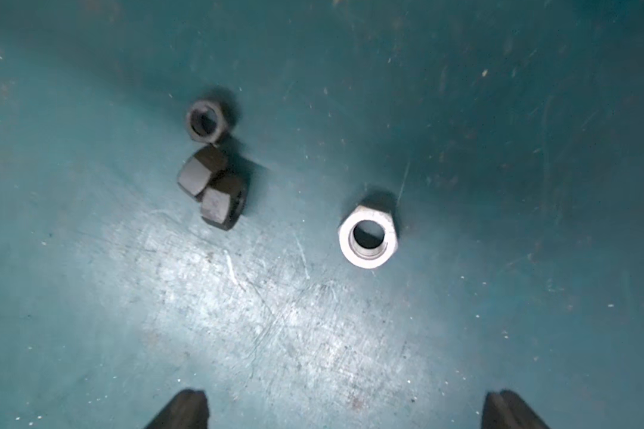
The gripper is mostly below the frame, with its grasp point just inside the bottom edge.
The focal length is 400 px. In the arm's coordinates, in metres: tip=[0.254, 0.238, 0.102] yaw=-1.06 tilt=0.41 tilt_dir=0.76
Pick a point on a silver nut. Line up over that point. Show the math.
Silver nut: at (367, 236)
Where the gripper would land: (356, 295)
Error right in the image ≈ 0.005 m
Error up in the image ≈ 0.026 m
Image right, in the arm's axes = (cos(yaw), sin(yaw)) = (cos(-1.06), sin(-1.06)) = (0.489, -0.872)
Image up, in the arm's axes = (-sin(yaw), cos(yaw)) = (0.872, 0.489)
Move = error right × image right + error up × image up = 0.005 × (0.489, -0.872) + 0.026 × (0.872, 0.489) = (0.025, 0.008) m
Goal = tip + move = (0.254, 0.238) + (0.025, 0.008) = (0.279, 0.246) m
Distance to move = √(0.025² + 0.008²) = 0.026 m
Lined up already (within 0.02 m)? 0.026 ≥ 0.02, so no
